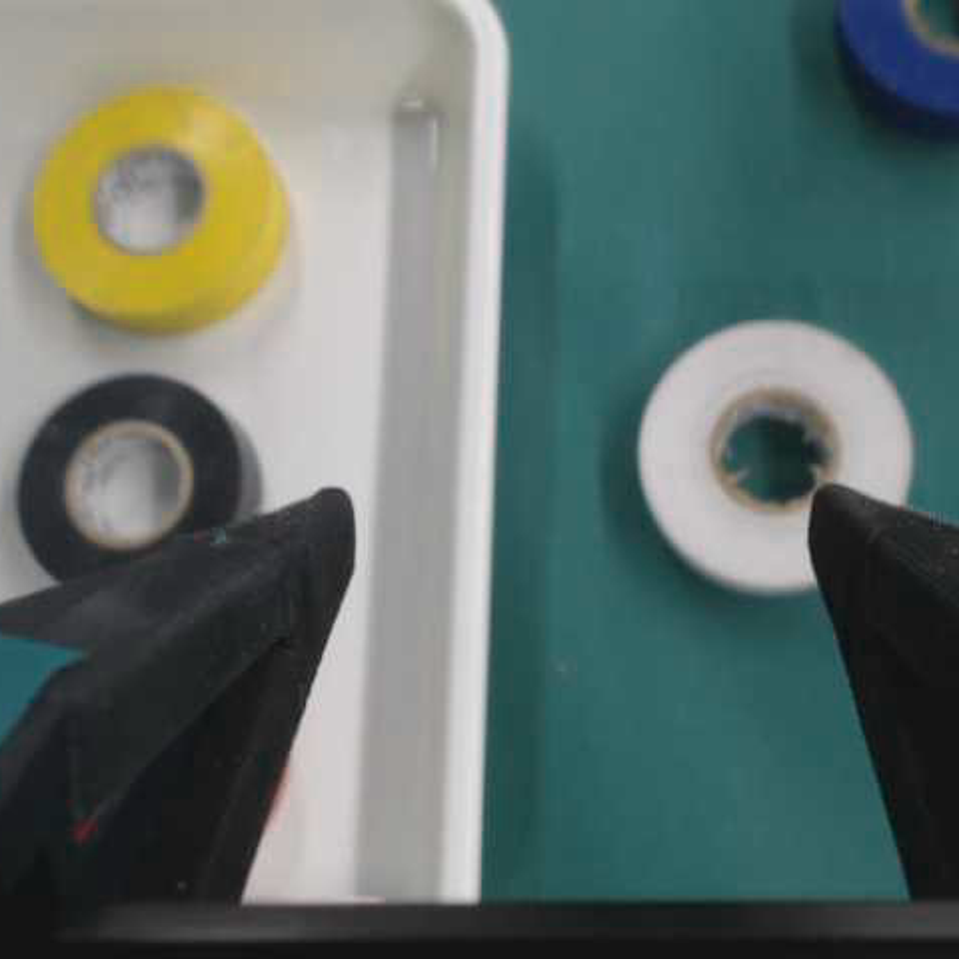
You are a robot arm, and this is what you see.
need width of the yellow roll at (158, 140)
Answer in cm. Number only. 7.3
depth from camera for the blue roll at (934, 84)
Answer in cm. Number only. 37.8
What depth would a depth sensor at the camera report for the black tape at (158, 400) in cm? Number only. 37.0
